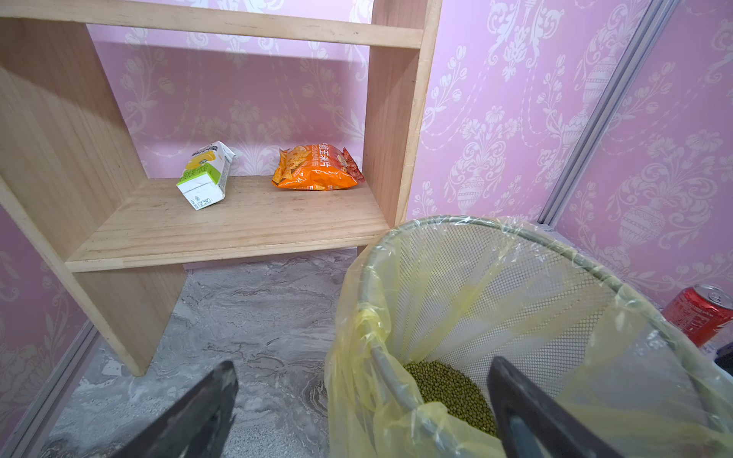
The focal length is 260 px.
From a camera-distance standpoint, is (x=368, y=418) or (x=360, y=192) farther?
(x=360, y=192)

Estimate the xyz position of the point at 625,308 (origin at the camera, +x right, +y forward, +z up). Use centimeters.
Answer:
(20.9, 20.4, -6.3)

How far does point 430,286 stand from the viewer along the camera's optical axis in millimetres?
328

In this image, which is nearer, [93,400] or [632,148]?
[93,400]

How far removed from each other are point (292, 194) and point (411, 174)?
209mm

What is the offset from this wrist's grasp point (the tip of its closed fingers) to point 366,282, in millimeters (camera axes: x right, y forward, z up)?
(2, 105, 8)

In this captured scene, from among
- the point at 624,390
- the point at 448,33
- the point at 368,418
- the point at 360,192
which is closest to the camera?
the point at 368,418

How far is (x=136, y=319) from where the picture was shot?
1.250ft

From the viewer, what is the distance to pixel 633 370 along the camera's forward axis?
18.2cm

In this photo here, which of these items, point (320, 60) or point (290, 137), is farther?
point (290, 137)

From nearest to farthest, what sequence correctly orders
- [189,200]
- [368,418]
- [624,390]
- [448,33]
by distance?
[368,418] < [624,390] < [189,200] < [448,33]

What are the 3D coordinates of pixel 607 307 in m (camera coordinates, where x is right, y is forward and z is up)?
(0.205, 0.215, -0.065)

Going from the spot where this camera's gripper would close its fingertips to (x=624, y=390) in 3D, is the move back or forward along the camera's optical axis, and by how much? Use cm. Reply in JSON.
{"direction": "forward", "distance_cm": 8.8}

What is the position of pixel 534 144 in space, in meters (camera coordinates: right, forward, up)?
(0.464, 0.697, 0.204)

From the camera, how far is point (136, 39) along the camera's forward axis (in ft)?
1.287

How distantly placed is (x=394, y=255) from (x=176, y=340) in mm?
430

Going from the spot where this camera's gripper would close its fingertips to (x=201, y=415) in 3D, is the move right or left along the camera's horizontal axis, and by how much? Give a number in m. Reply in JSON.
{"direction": "left", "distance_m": 0.047}

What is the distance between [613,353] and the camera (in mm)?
196

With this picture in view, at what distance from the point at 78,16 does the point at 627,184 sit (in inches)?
39.54

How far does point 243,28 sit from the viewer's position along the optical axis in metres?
0.204

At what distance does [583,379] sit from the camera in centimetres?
21.5

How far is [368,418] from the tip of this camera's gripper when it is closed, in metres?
0.084

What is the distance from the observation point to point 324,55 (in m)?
0.465

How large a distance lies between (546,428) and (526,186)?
84.8 cm

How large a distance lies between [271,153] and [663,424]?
1.925ft

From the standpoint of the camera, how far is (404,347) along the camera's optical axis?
0.376 metres

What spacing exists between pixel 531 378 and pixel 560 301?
9.9 centimetres
